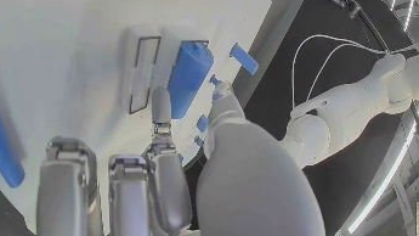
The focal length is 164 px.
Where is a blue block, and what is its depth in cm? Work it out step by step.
Position in the image: (188, 78)
Edges: (171, 74), (201, 84)
Size in the image = sqrt((201 - 171)^2 + (84 - 74)^2) = 32 px
True size ≈ 2.7 cm
Depth = focal length * true size / size in the image = 164 * 2.7 / 32 = 13.8 cm
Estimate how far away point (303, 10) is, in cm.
50.4
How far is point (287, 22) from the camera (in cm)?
45.1
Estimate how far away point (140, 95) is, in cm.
12.8
